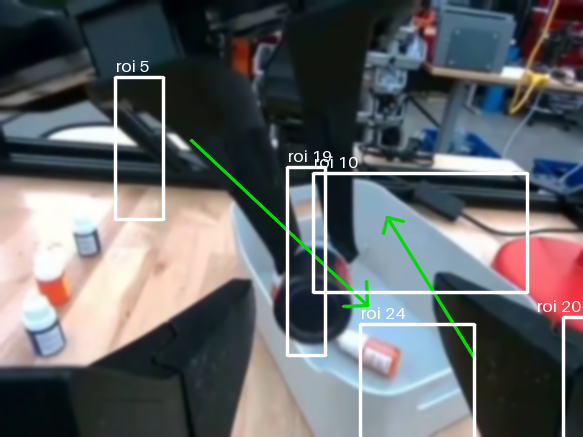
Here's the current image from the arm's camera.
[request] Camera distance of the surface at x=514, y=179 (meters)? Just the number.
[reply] 0.536
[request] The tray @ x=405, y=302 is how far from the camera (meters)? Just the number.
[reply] 0.328
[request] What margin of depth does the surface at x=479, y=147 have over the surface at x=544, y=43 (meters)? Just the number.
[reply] 0.396
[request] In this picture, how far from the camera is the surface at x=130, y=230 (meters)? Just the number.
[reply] 0.398
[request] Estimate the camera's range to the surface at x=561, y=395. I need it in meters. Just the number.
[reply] 0.059
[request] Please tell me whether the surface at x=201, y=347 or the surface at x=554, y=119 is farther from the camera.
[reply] surface at x=554, y=119
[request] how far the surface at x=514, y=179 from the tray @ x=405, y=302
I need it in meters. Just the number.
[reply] 0.326
